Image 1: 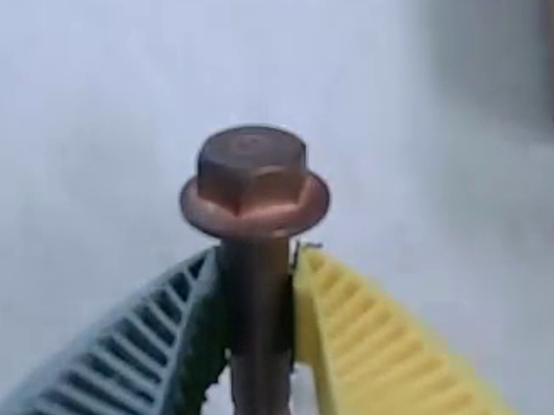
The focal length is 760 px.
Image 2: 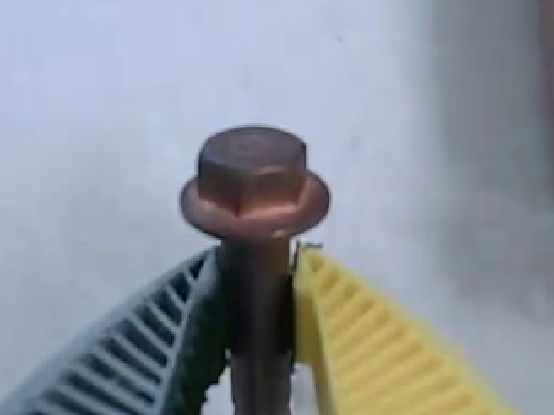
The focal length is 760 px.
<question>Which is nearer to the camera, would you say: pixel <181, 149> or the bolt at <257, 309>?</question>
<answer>bolt at <257, 309></answer>
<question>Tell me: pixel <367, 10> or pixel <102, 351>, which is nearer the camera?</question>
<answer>pixel <102, 351></answer>
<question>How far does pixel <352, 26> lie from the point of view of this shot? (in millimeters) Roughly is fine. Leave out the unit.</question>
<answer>207</answer>
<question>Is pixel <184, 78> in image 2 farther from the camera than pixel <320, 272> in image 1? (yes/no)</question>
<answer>Yes.</answer>
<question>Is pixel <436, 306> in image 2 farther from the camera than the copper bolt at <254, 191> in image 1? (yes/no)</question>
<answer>Yes.</answer>
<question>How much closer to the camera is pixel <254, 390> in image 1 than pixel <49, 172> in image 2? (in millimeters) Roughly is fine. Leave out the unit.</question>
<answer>73</answer>
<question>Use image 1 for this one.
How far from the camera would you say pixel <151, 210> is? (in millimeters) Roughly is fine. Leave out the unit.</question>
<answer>189</answer>
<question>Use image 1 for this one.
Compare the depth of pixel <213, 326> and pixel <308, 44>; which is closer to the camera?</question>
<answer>pixel <213, 326></answer>
